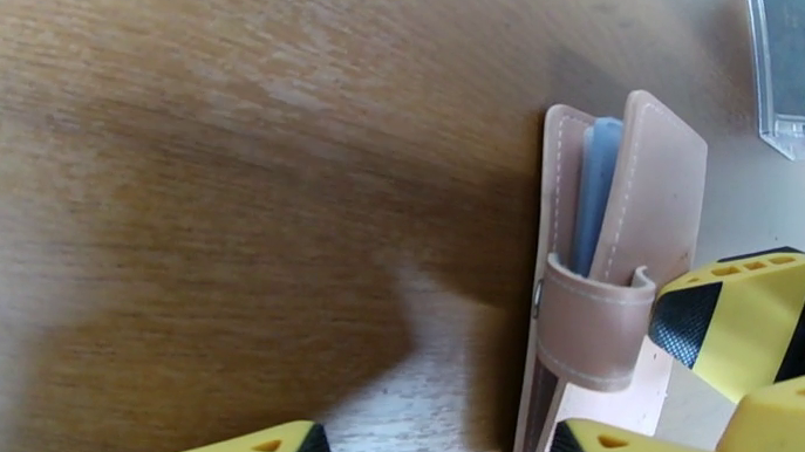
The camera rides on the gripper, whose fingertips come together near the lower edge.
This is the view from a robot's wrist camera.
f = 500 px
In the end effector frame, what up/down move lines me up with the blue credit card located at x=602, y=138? 3.9 centimeters up
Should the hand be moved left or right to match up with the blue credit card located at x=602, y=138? right
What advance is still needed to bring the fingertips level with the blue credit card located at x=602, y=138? approx. 6.1 centimeters
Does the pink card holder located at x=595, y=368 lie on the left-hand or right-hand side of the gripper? right
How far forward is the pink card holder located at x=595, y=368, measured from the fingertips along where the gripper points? approx. 1.5 centimeters
